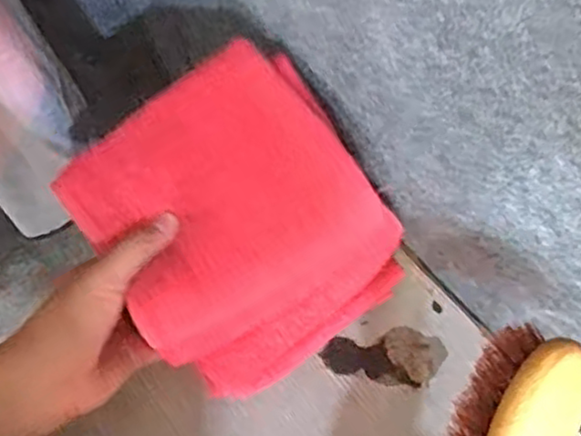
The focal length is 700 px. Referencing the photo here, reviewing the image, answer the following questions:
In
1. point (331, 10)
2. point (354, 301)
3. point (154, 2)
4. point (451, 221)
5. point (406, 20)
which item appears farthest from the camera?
point (154, 2)

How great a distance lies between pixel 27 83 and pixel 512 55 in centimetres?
30.2

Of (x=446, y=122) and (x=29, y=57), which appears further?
(x=29, y=57)

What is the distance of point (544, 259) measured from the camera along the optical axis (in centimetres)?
34.0

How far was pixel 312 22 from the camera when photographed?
1.261ft

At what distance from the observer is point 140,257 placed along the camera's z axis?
0.385 meters

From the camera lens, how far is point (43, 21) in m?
0.606

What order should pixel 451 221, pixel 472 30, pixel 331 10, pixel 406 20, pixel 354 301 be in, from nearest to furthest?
pixel 472 30 → pixel 406 20 → pixel 331 10 → pixel 451 221 → pixel 354 301

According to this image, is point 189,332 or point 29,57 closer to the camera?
point 189,332

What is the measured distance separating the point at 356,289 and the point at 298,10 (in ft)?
0.557

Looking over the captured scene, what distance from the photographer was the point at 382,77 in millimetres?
358

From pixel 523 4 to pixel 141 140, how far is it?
241 mm

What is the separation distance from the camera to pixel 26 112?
44.8cm

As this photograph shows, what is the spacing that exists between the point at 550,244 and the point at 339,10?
0.505 ft

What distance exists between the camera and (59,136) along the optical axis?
473mm

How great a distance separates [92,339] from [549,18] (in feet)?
0.874

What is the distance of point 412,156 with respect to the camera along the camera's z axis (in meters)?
0.390

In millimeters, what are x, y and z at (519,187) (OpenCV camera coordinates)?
(105, -14, 317)

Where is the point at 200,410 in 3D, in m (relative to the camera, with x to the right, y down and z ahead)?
(-0.058, 0.124, 0.452)

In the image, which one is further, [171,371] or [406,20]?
[171,371]

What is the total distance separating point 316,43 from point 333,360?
0.204 meters

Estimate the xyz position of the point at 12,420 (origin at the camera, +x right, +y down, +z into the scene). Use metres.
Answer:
(-0.140, 0.102, 0.356)

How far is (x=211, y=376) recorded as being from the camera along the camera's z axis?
0.408m
